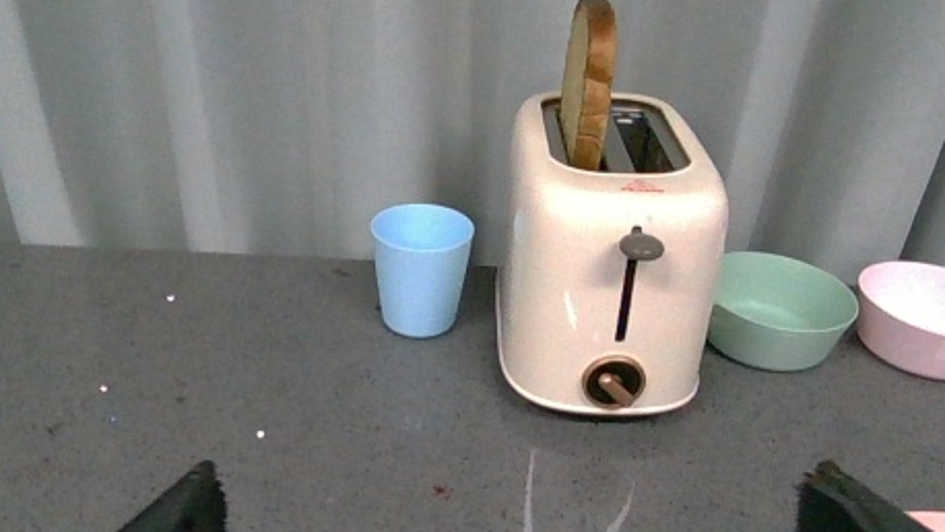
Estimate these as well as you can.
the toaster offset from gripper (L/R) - Right 4 inches.
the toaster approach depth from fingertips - 14 inches.
